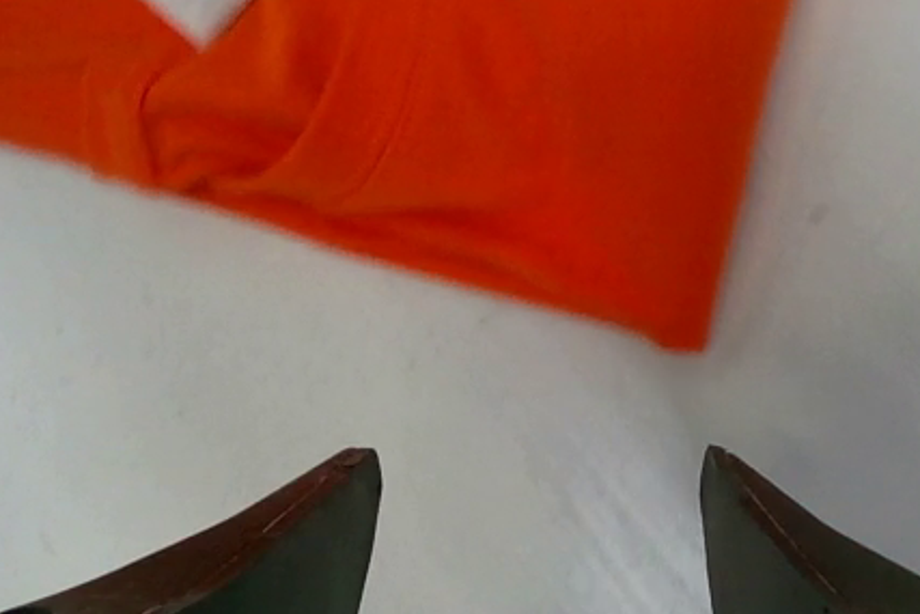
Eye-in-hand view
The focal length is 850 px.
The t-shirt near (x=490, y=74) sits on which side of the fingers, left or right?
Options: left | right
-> left
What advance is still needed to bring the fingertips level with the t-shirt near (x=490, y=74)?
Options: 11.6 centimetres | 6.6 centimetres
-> 11.6 centimetres
